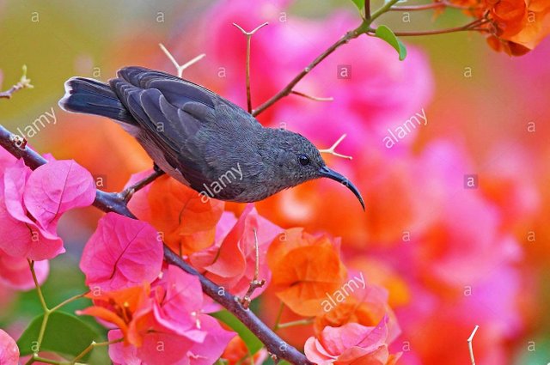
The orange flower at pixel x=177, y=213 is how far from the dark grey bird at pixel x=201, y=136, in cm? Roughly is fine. 5 centimeters or so.
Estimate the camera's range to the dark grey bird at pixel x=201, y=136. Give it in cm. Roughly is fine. About 40 centimeters from the camera.
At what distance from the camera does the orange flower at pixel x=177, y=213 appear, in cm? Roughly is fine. Depth: 35 centimeters.
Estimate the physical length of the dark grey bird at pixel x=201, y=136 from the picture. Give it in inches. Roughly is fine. I'd say 5 inches.
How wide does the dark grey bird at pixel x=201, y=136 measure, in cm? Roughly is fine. About 3 centimeters across.
